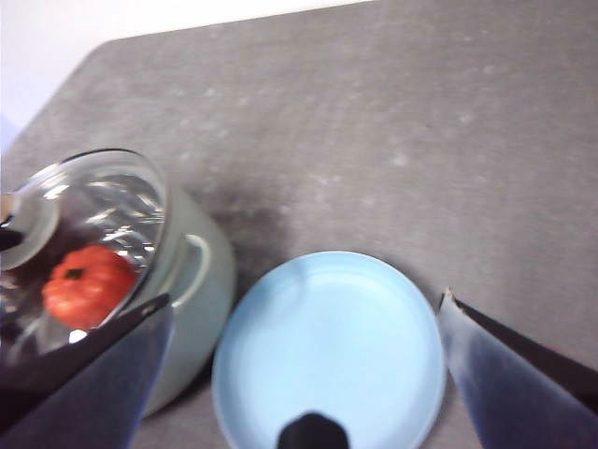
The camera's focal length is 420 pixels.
<question>you're the gripper. is the plate @ (330, 350) less than 40 centimetres from your fingertips?
[A] Yes [B] No</question>
<answer>[A]</answer>
<question>Check: the steamer @ (192, 280) lies to the left of the end effector?
[A] No [B] Yes</question>
<answer>[B]</answer>
<question>Tell me the along-axis distance from the gripper's tips to the steamer @ (192, 280).
[A] 19.0 centimetres [B] 32.3 centimetres</question>
<answer>[A]</answer>
